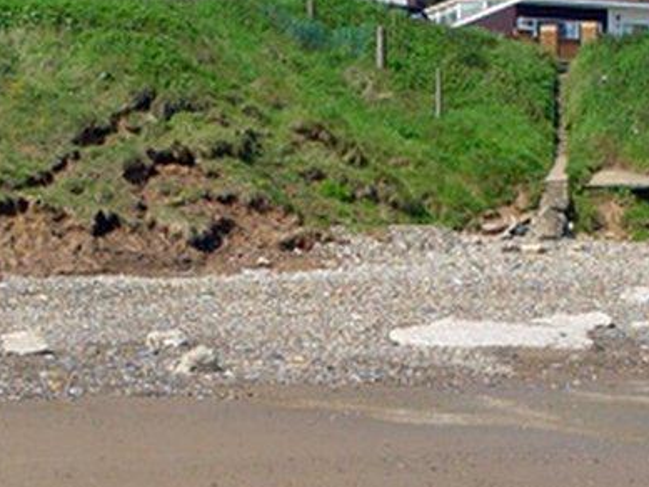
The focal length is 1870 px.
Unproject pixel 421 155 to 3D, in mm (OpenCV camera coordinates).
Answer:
(1700, -1542, 32956)

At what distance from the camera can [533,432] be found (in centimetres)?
1418

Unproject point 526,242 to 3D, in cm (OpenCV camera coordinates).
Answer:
(319, -1, 2955)

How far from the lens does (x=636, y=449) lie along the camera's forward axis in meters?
13.6

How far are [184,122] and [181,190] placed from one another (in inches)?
113

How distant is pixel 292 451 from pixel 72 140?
16.9 m

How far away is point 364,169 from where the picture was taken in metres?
31.7

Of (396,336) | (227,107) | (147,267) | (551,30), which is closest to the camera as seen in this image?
(396,336)

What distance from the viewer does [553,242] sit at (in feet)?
97.2

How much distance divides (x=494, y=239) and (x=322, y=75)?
7.30 metres

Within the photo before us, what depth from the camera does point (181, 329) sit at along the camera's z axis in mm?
19138

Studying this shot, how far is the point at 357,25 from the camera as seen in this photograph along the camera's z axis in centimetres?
3849

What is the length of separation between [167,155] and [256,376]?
13516 millimetres

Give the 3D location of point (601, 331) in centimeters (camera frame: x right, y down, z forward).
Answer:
(287, 91, 1932)

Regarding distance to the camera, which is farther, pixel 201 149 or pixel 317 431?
pixel 201 149

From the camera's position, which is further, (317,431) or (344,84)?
(344,84)

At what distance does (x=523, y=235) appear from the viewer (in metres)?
30.6

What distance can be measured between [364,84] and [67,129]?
25.6 ft

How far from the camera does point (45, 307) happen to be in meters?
21.3

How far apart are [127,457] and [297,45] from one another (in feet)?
81.0

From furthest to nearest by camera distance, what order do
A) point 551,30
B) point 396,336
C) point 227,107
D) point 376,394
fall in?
point 551,30 > point 227,107 > point 396,336 > point 376,394

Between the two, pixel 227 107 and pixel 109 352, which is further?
pixel 227 107

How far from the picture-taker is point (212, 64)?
114 ft
